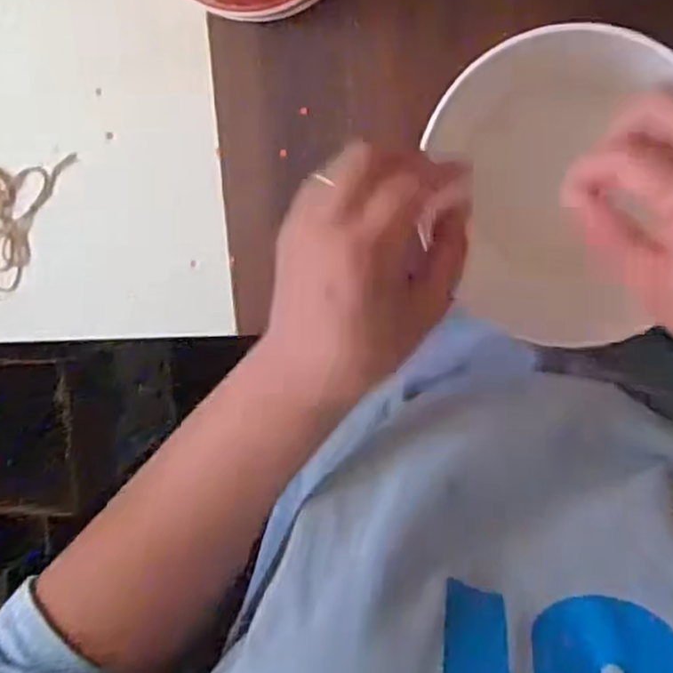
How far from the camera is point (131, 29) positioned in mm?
524

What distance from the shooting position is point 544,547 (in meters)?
0.270

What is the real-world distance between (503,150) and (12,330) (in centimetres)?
41.7

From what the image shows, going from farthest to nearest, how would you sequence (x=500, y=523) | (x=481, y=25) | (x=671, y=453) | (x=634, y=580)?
(x=481, y=25) > (x=671, y=453) > (x=500, y=523) > (x=634, y=580)

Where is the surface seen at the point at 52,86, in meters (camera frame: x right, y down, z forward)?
(-0.222, -0.199, 0.551)

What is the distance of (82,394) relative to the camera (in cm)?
61.9

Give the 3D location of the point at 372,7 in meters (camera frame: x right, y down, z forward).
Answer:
(0.025, -0.234, 0.468)

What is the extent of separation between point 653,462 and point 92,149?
459 mm

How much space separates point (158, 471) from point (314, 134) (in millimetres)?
264

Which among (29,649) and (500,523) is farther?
(29,649)

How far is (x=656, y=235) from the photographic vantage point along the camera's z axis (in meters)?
0.257

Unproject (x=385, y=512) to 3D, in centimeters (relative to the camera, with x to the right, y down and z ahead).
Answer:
(2.1, 6.7, 29.4)

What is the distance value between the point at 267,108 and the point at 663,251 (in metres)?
0.333

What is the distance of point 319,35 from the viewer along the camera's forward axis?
480 mm

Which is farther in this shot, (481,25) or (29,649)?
(481,25)

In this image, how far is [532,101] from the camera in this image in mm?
461

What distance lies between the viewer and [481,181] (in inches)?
19.09

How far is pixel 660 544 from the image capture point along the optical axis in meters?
0.261

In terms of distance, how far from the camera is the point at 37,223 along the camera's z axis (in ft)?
1.911

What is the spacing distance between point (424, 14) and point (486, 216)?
0.150 meters

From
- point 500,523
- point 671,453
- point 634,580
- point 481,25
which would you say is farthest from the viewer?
point 481,25

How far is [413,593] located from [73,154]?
1.463ft

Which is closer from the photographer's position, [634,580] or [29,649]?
[634,580]
